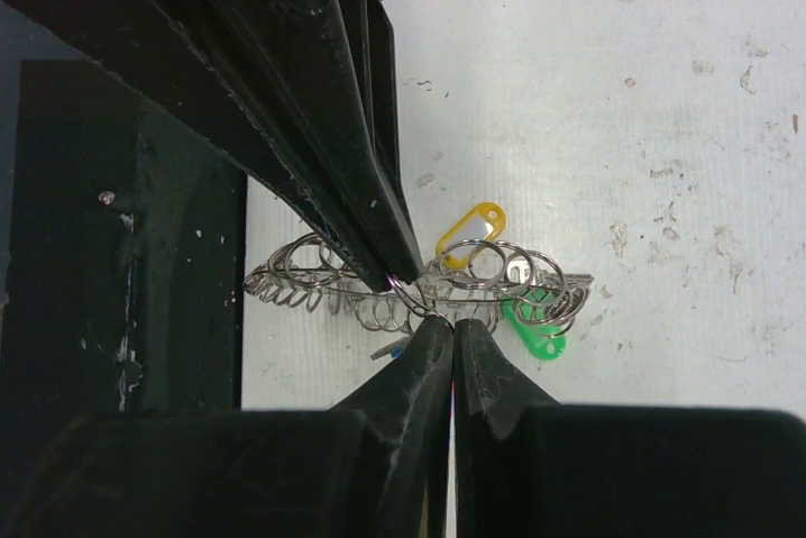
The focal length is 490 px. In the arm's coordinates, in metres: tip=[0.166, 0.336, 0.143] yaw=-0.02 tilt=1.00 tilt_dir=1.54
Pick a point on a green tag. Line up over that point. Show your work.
Green tag: at (547, 347)
Where the gripper would land: (450, 329)
Error right in the image ≈ 0.056 m
Error up in the image ≈ -0.011 m
Image right, in the arm's axes = (cos(yaw), sin(yaw)) = (cos(-0.02), sin(-0.02)) = (1.000, -0.020)
Image up, in the arm's axes = (-sin(yaw), cos(yaw)) = (0.020, 1.000)
Move = error right × image right + error up × image up = 0.056 × (1.000, -0.020) + (-0.011) × (0.020, 1.000) = (0.056, -0.012) m
New position = tip + move = (0.166, 0.336) + (0.056, -0.012) = (0.222, 0.324) m
Length of the move = √(0.056² + (-0.012)²) = 0.057 m
Lined up before the move (within 0.02 m)? 0.057 ≥ 0.02, so no
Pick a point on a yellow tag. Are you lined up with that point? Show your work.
Yellow tag: at (481, 224)
Where the gripper would land: (450, 329)
Error right in the image ≈ 0.018 m
Error up in the image ≈ 0.062 m
Image right, in the arm's axes = (cos(yaw), sin(yaw)) = (cos(-0.02), sin(-0.02)) = (1.000, -0.020)
Image up, in the arm's axes = (-sin(yaw), cos(yaw)) = (0.020, 1.000)
Move = error right × image right + error up × image up = 0.018 × (1.000, -0.020) + 0.062 × (0.020, 1.000) = (0.019, 0.062) m
New position = tip + move = (0.166, 0.336) + (0.019, 0.062) = (0.185, 0.398) m
Length of the move = √(0.019² + 0.062²) = 0.065 m
Lined up (within 0.02 m)? 0.065 ≥ 0.02, so no
